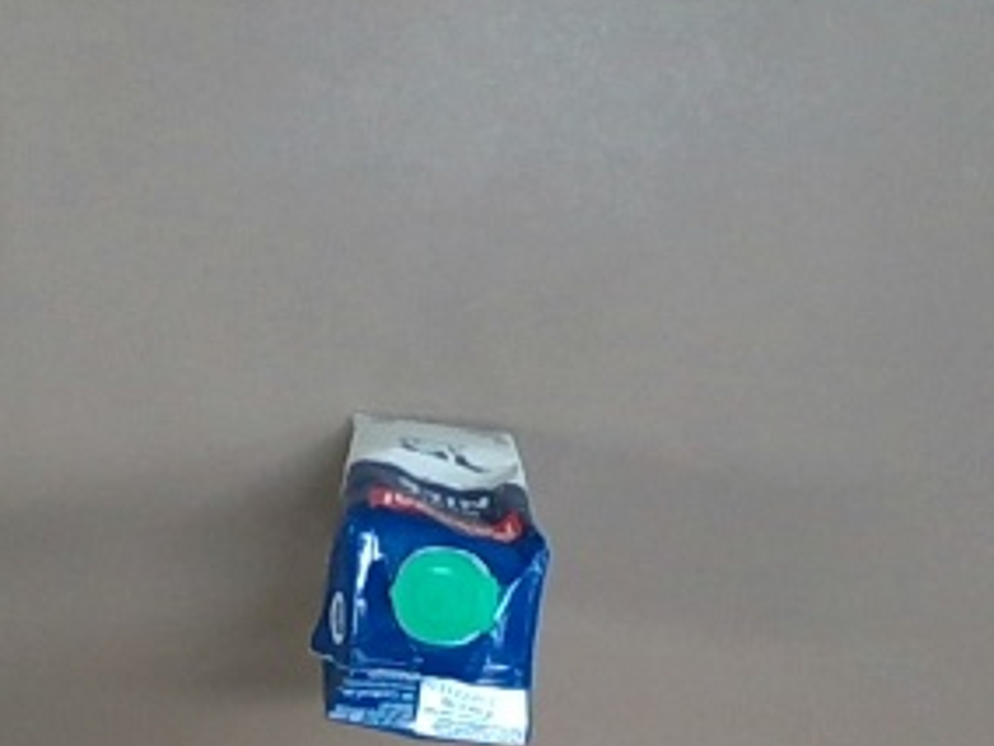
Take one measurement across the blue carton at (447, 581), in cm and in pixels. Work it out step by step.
Actual size ≈ 7.1 cm
Edge pixels: (331, 569), (539, 592)
Apparent size = sqrt((539 - 331)^2 + (592 - 569)^2) = 209 px
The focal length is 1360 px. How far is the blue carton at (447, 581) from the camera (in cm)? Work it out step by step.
Distance = focal length * actual size / apparent size = 1360 * 7.1 / 209 = 46.2 cm
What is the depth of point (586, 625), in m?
0.661
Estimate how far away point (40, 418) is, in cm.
63.4
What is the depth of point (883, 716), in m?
0.675
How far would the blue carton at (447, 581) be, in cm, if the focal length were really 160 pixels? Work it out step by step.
Distance = focal length * actual size / apparent size = 160 * 7.1 / 209 = 5.4 cm
